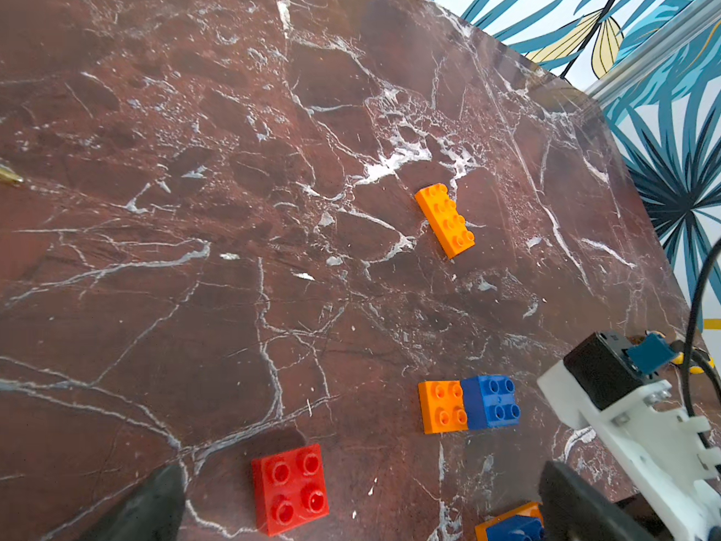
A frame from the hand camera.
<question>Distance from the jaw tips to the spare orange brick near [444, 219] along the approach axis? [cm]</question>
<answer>About 25.7 cm, forward only.</answer>
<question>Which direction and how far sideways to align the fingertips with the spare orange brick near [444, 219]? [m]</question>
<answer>Should be 0.078 m to the right.</answer>
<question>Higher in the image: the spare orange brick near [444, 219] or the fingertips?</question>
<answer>In the image, the spare orange brick near [444, 219] appears higher than the fingertips.</answer>
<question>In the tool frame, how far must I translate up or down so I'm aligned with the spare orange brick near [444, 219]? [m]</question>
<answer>It's 0.025 m down in the gripper's frame.</answer>
